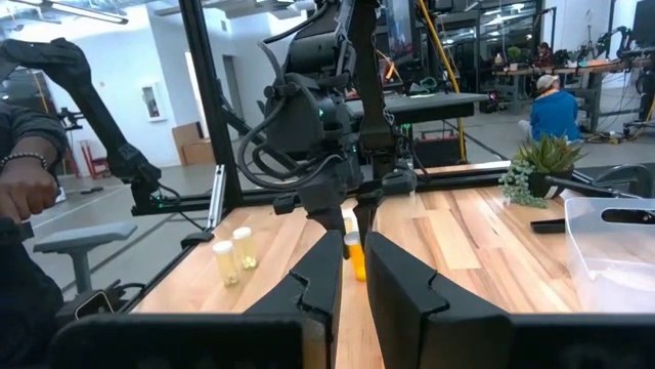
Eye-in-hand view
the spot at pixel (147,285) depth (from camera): 19.6 inches
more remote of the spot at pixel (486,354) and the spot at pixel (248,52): The spot at pixel (248,52)
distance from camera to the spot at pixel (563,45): 158.9 inches
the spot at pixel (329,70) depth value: 14.1 inches
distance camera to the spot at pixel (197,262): 21.8 inches
